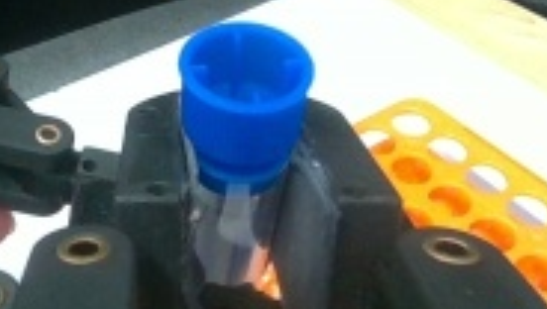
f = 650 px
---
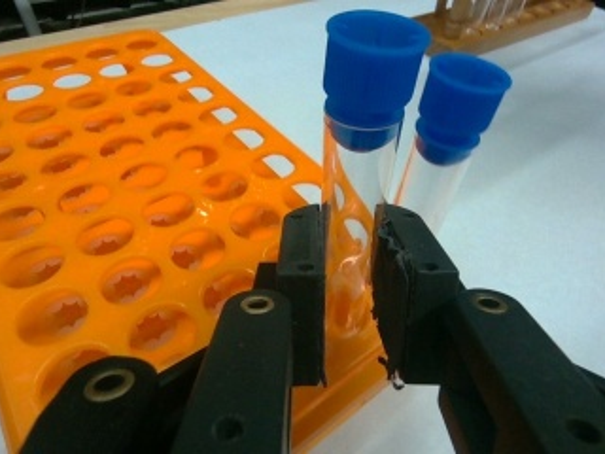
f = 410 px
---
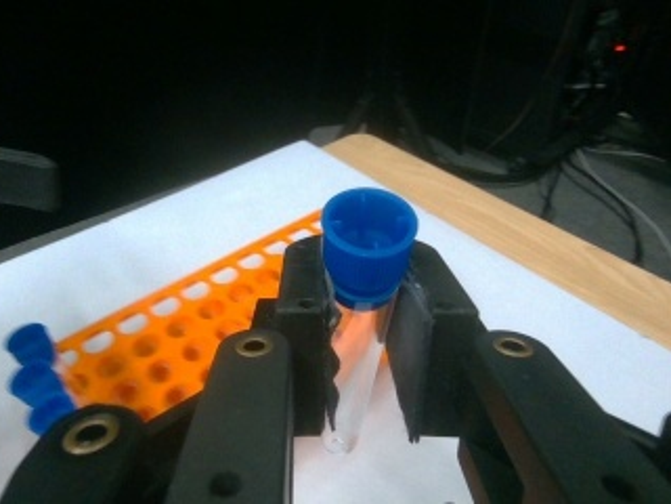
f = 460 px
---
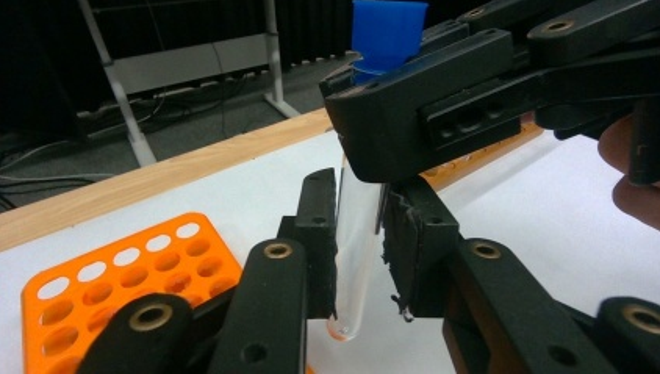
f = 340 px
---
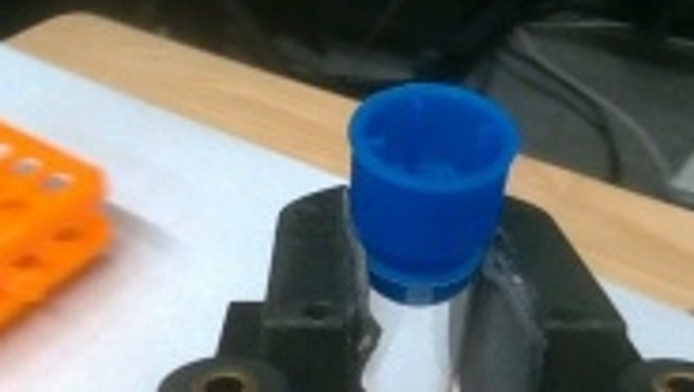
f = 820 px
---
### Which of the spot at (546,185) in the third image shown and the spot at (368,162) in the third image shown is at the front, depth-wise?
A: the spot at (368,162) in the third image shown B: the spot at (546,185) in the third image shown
A: the spot at (368,162) in the third image shown

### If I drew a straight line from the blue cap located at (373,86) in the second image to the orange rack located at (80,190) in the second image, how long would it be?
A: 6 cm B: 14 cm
B: 14 cm

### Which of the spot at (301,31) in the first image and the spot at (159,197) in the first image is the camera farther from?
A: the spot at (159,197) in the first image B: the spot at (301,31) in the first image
B: the spot at (301,31) in the first image

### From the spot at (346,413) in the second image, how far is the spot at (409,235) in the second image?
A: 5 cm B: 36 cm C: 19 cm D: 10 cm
A: 5 cm

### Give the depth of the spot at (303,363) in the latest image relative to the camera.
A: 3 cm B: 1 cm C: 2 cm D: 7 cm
D: 7 cm

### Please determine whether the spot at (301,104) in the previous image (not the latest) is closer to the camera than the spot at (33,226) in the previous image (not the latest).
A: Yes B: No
B: No

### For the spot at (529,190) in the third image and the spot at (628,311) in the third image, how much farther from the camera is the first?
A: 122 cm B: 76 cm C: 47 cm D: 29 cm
A: 122 cm

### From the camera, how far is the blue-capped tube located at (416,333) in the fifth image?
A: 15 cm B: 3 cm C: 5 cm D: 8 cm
D: 8 cm

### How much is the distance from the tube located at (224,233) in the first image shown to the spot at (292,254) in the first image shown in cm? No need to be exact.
1 cm

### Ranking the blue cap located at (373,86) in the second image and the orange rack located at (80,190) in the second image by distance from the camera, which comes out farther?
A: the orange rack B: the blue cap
A: the orange rack

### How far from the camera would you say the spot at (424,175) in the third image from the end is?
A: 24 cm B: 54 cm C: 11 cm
B: 54 cm

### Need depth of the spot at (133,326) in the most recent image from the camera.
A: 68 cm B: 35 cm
B: 35 cm

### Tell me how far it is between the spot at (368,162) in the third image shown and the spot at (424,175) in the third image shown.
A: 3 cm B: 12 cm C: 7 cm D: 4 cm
C: 7 cm

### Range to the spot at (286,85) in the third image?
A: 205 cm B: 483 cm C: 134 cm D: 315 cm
C: 134 cm

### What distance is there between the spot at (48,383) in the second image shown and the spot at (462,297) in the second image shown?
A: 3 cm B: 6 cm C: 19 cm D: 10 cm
D: 10 cm

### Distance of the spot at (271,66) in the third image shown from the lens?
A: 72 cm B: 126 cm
B: 126 cm

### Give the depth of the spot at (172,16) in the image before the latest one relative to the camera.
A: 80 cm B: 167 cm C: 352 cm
B: 167 cm

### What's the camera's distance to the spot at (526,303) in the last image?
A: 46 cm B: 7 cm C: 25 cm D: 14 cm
B: 7 cm

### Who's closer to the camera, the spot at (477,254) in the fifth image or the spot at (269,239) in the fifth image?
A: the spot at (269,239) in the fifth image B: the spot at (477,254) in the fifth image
B: the spot at (477,254) in the fifth image

